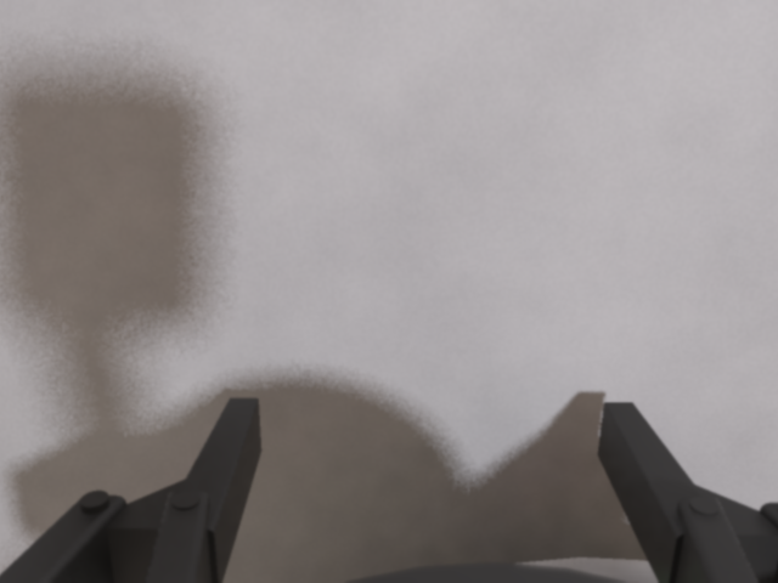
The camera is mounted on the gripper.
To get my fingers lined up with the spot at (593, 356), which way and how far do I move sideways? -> 38 mm to the right
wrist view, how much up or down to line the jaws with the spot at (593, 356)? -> 12 mm up
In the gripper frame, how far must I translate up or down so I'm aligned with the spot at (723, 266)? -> 34 mm up
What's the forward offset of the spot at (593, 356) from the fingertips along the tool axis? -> 11 mm
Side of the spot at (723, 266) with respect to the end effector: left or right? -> Right
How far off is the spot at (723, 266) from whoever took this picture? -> 162 mm
